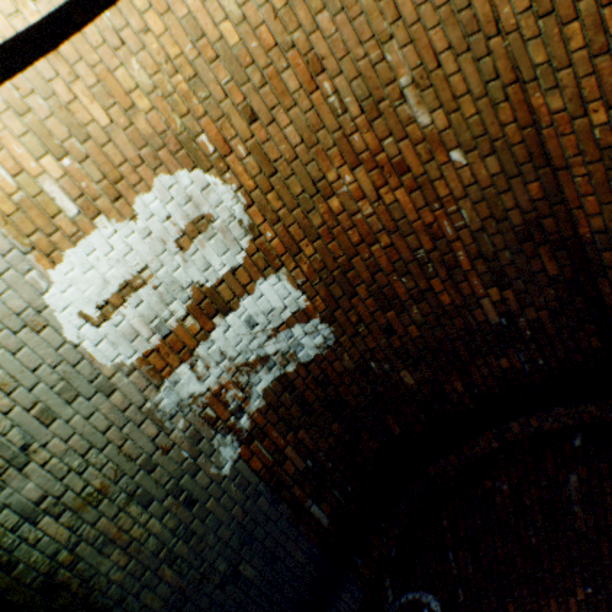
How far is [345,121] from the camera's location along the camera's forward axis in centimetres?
339

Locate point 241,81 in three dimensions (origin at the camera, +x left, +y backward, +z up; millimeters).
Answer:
(461, -3188, 1550)

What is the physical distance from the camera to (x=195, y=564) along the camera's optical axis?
3469 millimetres

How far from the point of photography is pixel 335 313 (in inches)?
160

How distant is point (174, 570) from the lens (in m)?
3.36

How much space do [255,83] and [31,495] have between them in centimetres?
307

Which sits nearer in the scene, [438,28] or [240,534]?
[438,28]

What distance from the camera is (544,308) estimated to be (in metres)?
4.12

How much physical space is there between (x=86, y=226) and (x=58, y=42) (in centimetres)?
113

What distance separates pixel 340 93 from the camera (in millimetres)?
3290

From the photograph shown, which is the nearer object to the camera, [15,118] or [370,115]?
[15,118]

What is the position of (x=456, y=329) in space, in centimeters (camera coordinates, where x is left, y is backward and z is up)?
(-134, -435, -22)

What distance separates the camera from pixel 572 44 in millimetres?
2683

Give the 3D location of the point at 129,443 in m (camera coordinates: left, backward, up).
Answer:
(1.24, -3.14, -0.96)

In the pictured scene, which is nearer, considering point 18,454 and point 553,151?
point 18,454

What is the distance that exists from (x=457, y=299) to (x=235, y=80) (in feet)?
8.36

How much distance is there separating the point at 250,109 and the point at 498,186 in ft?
6.21

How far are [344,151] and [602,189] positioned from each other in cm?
170

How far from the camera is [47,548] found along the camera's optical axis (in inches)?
110

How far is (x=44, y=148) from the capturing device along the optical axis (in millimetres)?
2763

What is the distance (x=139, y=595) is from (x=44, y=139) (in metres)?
3.14

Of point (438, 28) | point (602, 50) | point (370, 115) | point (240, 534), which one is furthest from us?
point (240, 534)

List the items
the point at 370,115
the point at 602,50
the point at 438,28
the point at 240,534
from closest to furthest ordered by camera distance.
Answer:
the point at 602,50 < the point at 438,28 < the point at 370,115 < the point at 240,534
